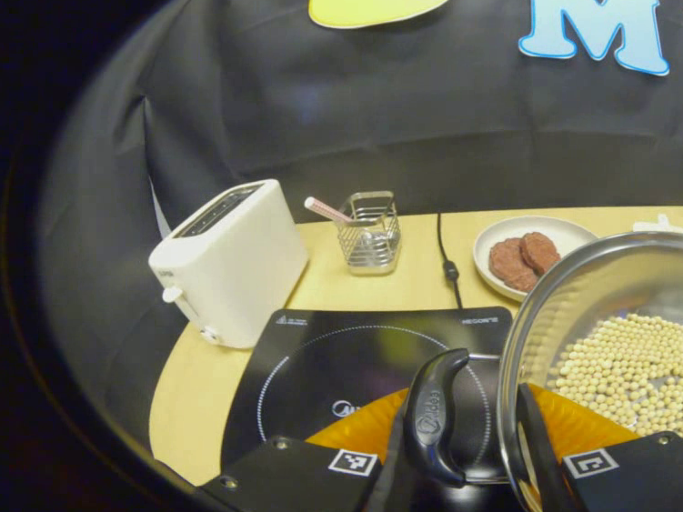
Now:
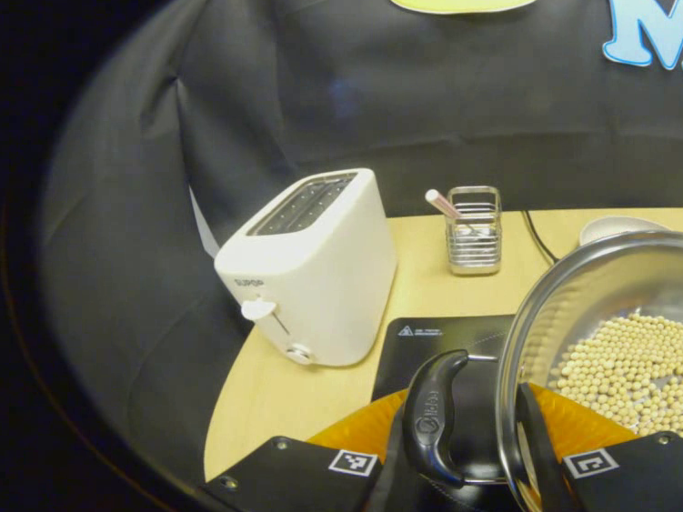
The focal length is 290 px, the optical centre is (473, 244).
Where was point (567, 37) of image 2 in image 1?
[484, 36]
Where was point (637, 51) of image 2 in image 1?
[560, 43]
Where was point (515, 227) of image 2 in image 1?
[423, 230]
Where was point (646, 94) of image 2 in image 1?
[572, 88]
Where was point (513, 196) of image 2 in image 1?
[430, 199]
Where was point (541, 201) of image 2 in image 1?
[457, 203]
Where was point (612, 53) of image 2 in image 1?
[529, 47]
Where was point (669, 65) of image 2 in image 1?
[598, 55]
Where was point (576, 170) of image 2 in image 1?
[494, 170]
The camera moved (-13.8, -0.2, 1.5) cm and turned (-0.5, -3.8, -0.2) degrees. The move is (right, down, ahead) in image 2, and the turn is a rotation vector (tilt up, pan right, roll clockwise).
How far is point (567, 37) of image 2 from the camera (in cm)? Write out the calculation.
Same point in image 1: (484, 36)
Lens distortion: too large to triangulate
Estimated depth ≈ 41.0 cm
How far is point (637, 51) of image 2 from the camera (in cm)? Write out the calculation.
Same point in image 1: (560, 43)
Lens distortion: too large to triangulate
Estimated depth ≈ 41.5 cm
